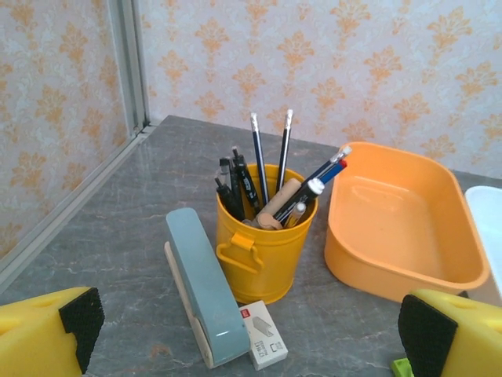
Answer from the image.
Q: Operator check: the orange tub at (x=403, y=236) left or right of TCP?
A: Right.
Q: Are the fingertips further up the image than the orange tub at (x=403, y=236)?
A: No.
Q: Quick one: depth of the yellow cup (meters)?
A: 0.271 meters.
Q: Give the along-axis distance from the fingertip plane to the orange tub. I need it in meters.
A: 0.281 meters.
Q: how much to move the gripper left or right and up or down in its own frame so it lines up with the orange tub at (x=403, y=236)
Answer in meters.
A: 0.207 meters to the right; 0.166 meters down.
